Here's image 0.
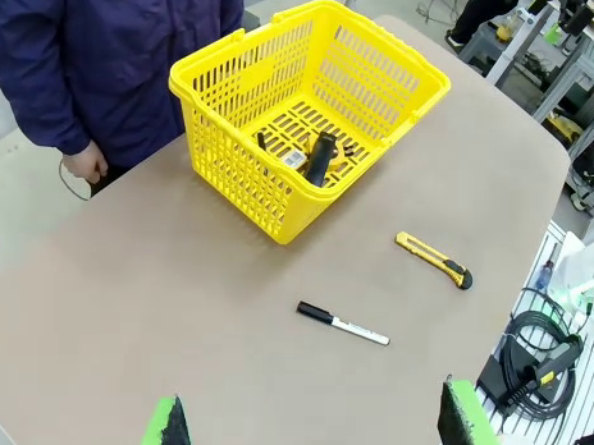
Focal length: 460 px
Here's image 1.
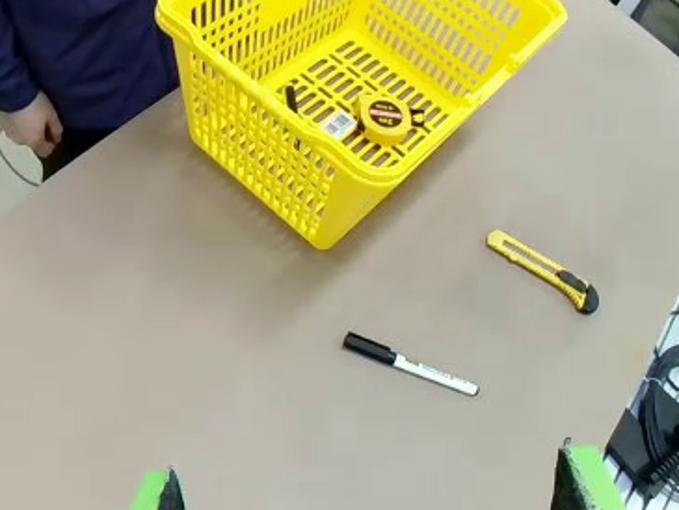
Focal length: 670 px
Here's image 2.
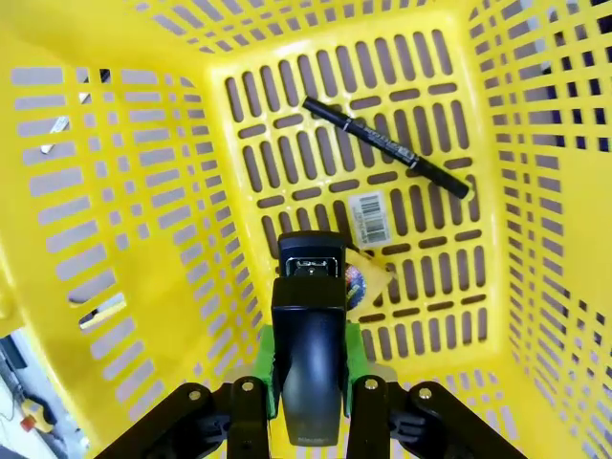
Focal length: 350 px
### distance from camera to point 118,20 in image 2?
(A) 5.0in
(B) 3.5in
(A)

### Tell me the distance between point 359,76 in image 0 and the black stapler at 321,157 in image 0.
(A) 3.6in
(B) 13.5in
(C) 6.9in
(C)

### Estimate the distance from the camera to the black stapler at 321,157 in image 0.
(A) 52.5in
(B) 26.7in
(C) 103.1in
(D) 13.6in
(B)

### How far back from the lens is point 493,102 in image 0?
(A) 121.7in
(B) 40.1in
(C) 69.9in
(B)

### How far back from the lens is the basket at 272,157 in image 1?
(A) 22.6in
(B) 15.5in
(A)

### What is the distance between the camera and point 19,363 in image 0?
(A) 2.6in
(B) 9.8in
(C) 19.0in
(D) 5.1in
(C)

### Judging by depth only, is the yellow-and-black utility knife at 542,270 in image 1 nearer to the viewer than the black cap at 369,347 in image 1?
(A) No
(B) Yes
(A)

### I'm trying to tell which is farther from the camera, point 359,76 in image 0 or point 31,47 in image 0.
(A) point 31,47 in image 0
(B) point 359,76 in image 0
(B)

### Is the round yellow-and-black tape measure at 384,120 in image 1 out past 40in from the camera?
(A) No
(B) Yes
(A)

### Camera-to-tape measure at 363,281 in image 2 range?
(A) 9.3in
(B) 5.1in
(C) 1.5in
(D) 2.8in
(A)

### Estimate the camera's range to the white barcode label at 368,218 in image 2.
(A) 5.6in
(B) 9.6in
(B)

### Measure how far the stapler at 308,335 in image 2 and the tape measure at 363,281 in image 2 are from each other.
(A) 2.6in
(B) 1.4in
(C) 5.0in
(C)

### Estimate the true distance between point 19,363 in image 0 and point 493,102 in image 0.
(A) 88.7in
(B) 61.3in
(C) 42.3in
(C)

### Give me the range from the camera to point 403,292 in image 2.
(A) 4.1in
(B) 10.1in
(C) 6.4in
(B)

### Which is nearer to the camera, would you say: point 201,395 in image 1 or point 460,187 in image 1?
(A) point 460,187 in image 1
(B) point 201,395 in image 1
(B)

